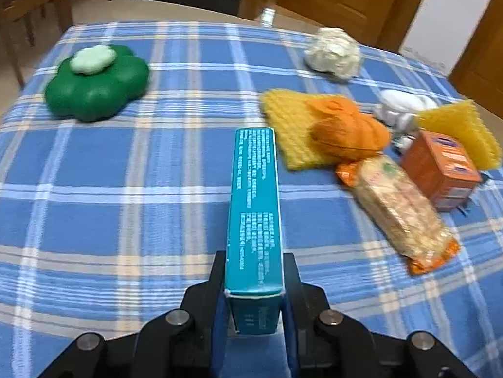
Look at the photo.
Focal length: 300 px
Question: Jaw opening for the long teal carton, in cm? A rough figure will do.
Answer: Around 2 centimeters, I'd say.

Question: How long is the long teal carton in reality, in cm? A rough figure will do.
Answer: around 9 centimeters

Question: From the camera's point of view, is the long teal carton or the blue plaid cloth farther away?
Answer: The blue plaid cloth is more distant.

